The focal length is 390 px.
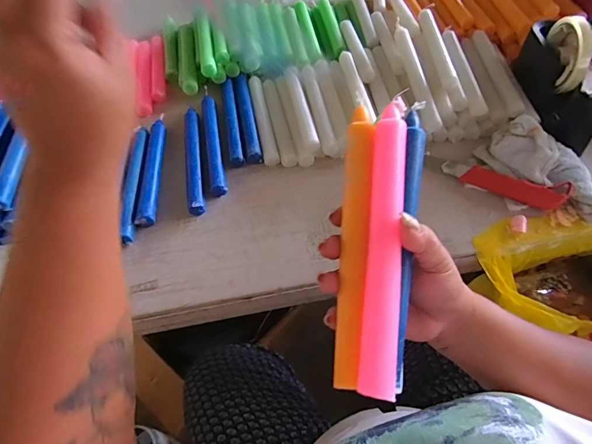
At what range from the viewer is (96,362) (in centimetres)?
24.2

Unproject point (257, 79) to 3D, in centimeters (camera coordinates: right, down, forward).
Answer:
(-6.2, -23.0, 63.4)

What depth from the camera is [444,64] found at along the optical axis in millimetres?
549

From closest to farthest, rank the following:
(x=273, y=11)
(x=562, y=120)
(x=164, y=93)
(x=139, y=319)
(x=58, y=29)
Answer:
(x=58, y=29) → (x=139, y=319) → (x=562, y=120) → (x=164, y=93) → (x=273, y=11)

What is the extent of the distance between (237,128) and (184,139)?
0.079 metres

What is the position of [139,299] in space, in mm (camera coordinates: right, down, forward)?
(-177, 87, 449)

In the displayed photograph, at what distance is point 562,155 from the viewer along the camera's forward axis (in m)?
0.475

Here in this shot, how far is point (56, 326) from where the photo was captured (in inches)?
9.15

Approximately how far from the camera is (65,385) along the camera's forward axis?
22.9 centimetres

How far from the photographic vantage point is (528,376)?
0.981ft

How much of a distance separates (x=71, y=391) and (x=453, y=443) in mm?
234

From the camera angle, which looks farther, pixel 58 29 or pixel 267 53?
pixel 267 53

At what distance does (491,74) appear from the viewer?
0.563 metres

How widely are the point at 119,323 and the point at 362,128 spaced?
0.217m

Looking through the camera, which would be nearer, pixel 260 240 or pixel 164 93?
pixel 260 240

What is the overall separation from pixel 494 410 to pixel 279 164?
1.254 feet

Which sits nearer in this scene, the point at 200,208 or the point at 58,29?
the point at 58,29

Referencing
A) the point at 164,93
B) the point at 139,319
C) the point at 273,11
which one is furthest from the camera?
the point at 273,11

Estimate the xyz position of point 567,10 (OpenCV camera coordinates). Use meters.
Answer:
(0.406, -0.316, 0.566)

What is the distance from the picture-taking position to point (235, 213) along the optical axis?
50.9 centimetres

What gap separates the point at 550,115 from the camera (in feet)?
1.872

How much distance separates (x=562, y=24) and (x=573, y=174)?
0.646 feet

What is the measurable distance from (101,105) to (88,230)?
7.5 cm
